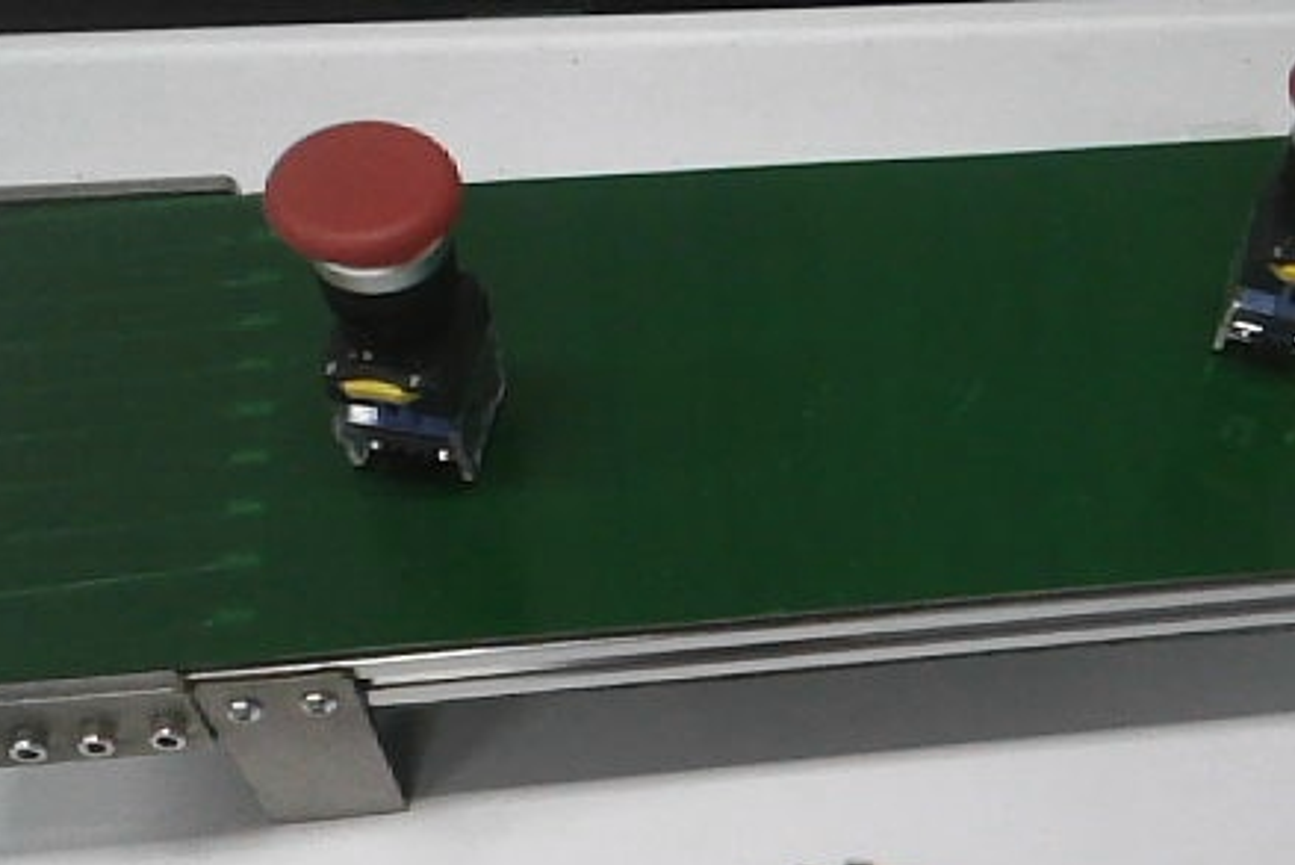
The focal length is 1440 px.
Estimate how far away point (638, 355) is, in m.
0.364
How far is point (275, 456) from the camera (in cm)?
34.2
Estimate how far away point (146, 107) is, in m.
0.503
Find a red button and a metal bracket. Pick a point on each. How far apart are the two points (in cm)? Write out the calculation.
Red button: at (364, 193), depth ≈ 28.9 cm
Metal bracket: at (299, 736), depth ≈ 33.1 cm
Offset in the image plane ≈ 11.4 cm
Depth offset = 33.1 − 28.9 = 4.2 cm
Total distance = √(offset in the image plane² + depth offset²) = √(11.4² + 4.2²) = 12.1 cm
